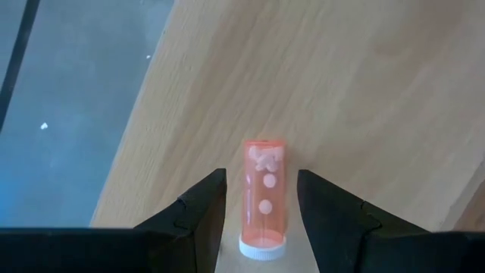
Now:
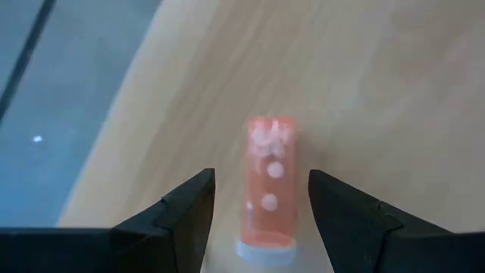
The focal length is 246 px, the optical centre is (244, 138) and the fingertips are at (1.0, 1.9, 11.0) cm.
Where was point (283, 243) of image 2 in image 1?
[277, 242]
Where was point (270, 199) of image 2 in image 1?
[266, 204]
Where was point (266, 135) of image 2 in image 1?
[260, 153]
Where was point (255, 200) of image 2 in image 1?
[253, 205]
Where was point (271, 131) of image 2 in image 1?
[265, 150]
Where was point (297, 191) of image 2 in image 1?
[288, 196]
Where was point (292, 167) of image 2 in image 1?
[282, 177]
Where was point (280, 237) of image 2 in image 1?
[273, 237]
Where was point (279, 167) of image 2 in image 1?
[272, 178]
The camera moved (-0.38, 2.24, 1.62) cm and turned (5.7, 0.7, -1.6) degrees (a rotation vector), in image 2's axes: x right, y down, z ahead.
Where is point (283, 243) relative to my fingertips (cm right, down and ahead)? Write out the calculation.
Same point in image 1: (277, 242)
Lens distortion: small
Corrected for the turn = (277, 242) rotated by (-5.7, -0.7, 1.6) degrees = (272, 273)
Disparity in y = 273 - 243 = 30 px
Pixels from centre = 273 - 138 = 135 px
Depth = (focal length · move down - pixels from centre · move ahead) / disparity = (246 · 2.24 - 135 · 1.62) / 30 = (551.04 - 218.7) / 30 = 332.34 / 30 = 11.1 cm
Right of the camera = (x - centre x) · depth / focal length = (283 - 244) · 11.1 / 246 = 1.8 cm
Down from the camera = (y - centre y) · depth / focal length = (243 - 138) · 11.1 / 246 = 4.7 cm
Offset = (right, down, depth) - fingertips = (1.8, 4.7, 11.1) - (1.0, 1.9, 11.0) = (0.8, 2.8, 0.1) cm
Between the fingers? no
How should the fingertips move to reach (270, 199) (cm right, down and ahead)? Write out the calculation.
Same point in image 1: (266, 204)
Lens distortion: small
Corrected for the turn = (266, 204) rotated by (-5.7, -0.7, 1.6) degrees = (261, 232)
Disparity in y = 232 - 199 = 33 px
Pixels from centre = 232 - 138 = 94 px
Depth = (focal length · move down - pixels from centre · move ahead) / disparity = (246 · 2.24 - 94 · 1.62) / 33 = (551.04 - 152.28) / 33 = 398.76 / 33 = 12.1 cm
Right of the camera = (x - centre x) · depth / focal length = (270 - 244) · 12.1 / 246 = 1.3 cm
Down from the camera = (y - centre y) · depth / focal length = (199 - 138) · 12.1 / 246 = 3.0 cm
Offset = (right, down, depth) - fingertips = (1.3, 3.0, 12.1) - (1.0, 1.9, 11.0) = (0.3, 1.1, 1.1) cm
Between the fingers? maybe
